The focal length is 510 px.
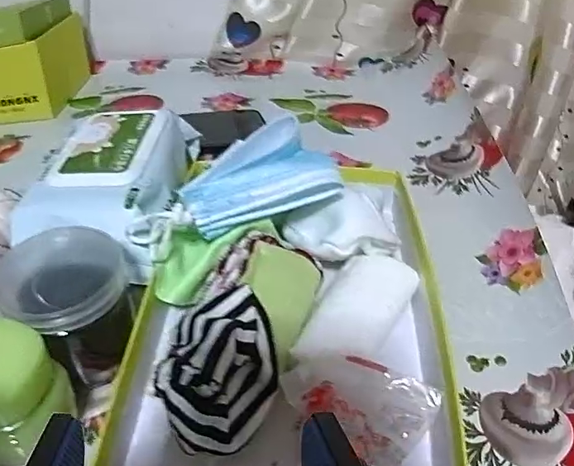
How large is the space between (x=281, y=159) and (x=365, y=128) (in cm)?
25.2

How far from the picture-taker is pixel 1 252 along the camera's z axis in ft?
0.93

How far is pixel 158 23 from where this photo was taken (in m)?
0.63

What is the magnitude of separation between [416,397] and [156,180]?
0.20m

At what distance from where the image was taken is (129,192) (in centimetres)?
28.7

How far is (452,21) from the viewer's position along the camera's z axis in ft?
1.83

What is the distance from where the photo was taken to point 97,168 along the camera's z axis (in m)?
0.30

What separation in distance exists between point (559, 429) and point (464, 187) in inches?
8.61

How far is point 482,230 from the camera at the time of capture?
0.36 meters

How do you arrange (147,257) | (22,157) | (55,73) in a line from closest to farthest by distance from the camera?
(147,257), (22,157), (55,73)

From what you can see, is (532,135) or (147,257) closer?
(147,257)

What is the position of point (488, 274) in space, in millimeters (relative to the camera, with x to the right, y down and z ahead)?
(138, 25, 326)

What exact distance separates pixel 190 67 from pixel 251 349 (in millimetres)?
527

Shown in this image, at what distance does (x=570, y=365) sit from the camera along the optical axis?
0.25 m

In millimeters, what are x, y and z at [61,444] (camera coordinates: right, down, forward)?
(-46, 44, 92)

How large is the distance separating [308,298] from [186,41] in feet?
1.62

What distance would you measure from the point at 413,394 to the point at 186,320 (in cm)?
10.8

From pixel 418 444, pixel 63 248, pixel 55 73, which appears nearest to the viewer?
pixel 418 444

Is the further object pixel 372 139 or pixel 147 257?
pixel 372 139

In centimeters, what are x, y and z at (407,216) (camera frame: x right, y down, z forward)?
(8.1, -1.2, 33.6)

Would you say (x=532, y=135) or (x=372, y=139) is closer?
(x=372, y=139)

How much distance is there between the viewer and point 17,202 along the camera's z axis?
314 mm

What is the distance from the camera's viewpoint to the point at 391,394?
0.22 meters
